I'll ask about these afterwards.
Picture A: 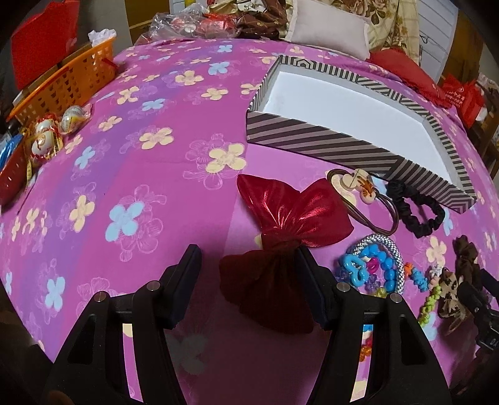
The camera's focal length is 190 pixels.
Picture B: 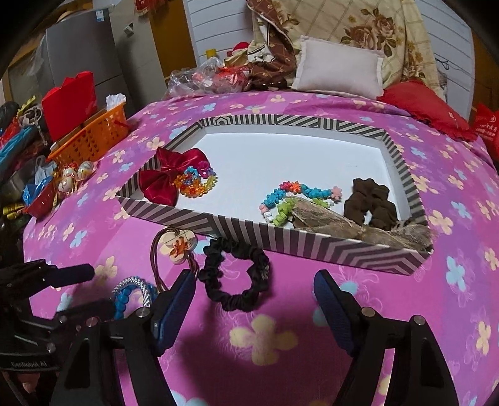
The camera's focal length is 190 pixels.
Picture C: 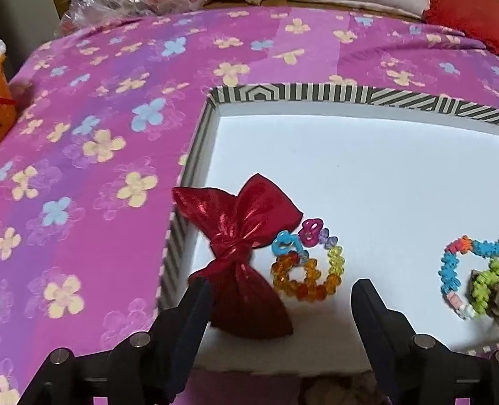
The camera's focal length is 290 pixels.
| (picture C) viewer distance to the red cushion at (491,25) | 40 cm |
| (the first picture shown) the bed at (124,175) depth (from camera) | 16 cm |
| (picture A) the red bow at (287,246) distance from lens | 11 cm |
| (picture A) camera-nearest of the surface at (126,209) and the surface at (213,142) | The surface at (126,209) |
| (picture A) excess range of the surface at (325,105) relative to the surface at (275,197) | 10 cm |
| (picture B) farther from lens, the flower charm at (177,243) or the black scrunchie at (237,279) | The flower charm |
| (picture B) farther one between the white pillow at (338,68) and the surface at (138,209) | The white pillow at (338,68) |
